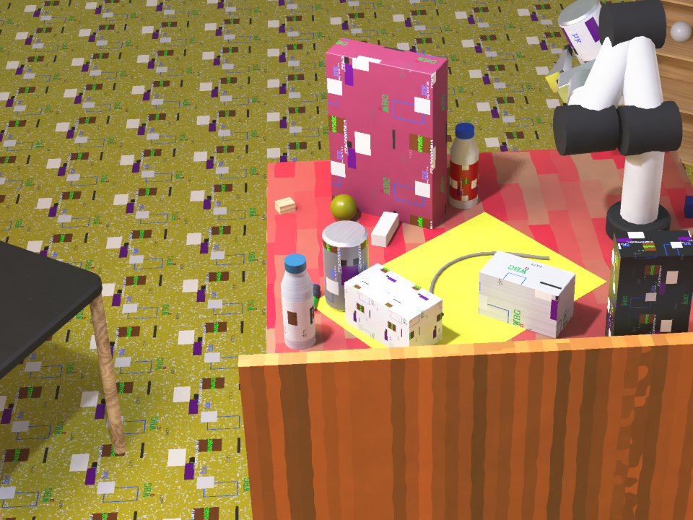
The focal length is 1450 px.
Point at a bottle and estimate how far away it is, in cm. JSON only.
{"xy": [463, 167], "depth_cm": 229.2}
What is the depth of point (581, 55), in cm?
238.9
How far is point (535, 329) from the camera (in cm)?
206.4
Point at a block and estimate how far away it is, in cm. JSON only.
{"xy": [285, 206], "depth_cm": 233.3}
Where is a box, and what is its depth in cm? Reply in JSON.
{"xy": [526, 294], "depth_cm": 203.9}
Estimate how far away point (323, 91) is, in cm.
451.6
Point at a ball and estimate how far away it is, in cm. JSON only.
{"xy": [343, 207], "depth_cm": 229.0}
